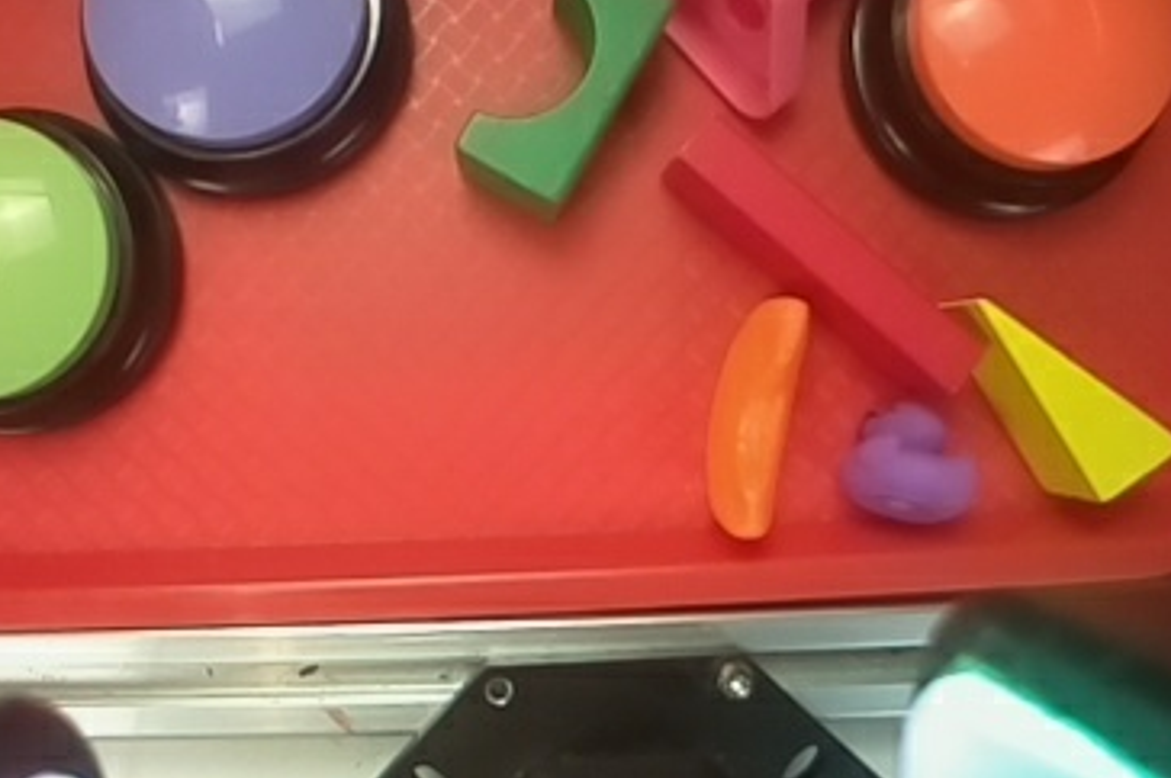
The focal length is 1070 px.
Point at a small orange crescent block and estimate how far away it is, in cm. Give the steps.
Pixel: (764, 361)
Edge pixels: (728, 533), (773, 299)
Size in the image = sqrt((773 - 728)^2 + (533 - 299)^2) = 238 px
True size ≈ 6.1 cm
Depth = focal length * true size / size in the image = 1070 * 6.1 / 238 = 27.4 cm
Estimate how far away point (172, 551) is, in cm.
28.2
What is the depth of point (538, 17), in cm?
29.3
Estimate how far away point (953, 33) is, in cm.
26.2
